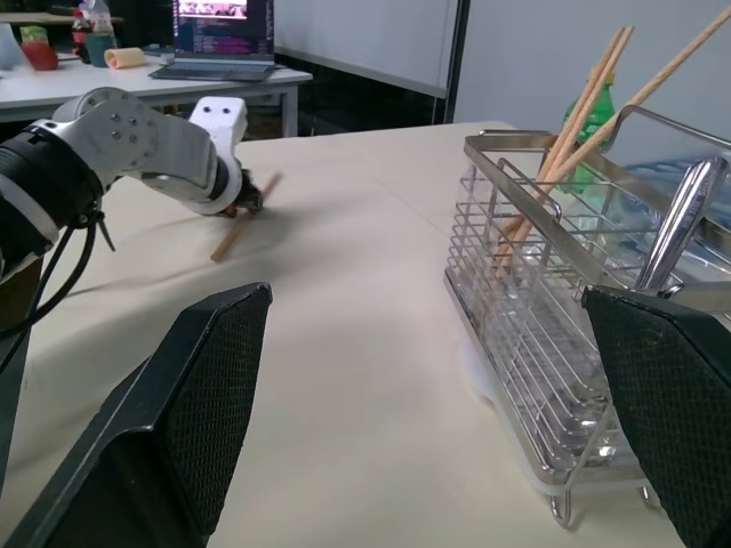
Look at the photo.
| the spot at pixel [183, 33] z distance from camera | 46.4 inches |
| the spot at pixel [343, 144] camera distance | 30.8 inches |
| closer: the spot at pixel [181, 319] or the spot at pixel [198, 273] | the spot at pixel [181, 319] |
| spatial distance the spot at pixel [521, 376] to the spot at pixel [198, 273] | 11.8 inches |
